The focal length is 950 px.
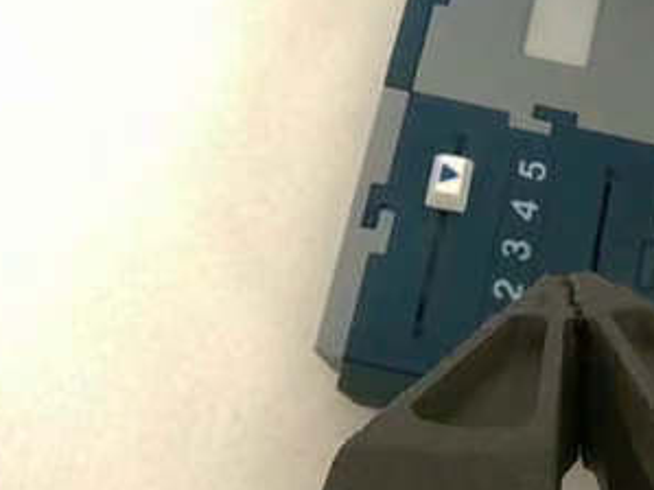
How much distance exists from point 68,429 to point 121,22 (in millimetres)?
184

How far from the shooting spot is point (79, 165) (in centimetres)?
44.9

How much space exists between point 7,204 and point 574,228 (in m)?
0.254

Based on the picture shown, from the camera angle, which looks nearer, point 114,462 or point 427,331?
point 427,331

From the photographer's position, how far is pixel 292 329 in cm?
42.2

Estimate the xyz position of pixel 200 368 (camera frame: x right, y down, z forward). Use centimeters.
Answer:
(-5.1, 5.1, 42.3)

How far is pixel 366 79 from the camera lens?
444mm

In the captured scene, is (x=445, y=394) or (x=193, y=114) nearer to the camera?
(x=445, y=394)

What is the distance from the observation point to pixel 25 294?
438mm

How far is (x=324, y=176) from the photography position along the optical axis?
0.436m

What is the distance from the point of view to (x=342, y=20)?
1.482ft

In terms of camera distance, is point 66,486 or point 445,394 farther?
point 66,486

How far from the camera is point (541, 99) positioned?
0.343m

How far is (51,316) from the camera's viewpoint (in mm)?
435

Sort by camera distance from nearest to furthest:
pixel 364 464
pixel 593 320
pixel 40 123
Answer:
pixel 364 464
pixel 593 320
pixel 40 123

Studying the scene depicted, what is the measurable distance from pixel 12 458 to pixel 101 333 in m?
0.059

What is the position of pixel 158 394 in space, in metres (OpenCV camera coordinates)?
(-0.067, 0.061, 0.423)

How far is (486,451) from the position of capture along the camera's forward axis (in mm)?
84

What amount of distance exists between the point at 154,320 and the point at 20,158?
0.097 meters

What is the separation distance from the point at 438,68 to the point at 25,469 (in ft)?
0.768

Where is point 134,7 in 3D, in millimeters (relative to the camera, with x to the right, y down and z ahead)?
(-89, -113, 464)

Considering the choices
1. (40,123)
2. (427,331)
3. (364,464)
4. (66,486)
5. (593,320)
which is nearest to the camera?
(364,464)

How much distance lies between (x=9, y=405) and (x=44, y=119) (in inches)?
4.96
